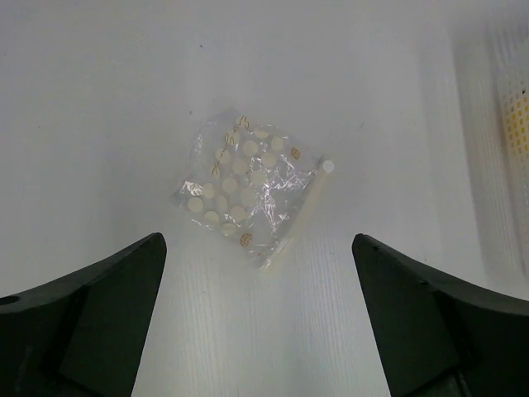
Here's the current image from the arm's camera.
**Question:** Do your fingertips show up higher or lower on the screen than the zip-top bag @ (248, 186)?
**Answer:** lower

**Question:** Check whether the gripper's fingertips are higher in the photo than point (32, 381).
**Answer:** yes

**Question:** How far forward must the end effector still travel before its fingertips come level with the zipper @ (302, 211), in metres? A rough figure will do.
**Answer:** 0.17

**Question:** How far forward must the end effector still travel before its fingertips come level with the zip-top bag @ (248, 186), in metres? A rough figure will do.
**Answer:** 0.19

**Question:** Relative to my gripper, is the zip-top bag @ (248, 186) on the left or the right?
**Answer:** left

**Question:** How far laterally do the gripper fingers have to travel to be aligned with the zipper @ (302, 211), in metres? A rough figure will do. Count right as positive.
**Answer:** +0.05

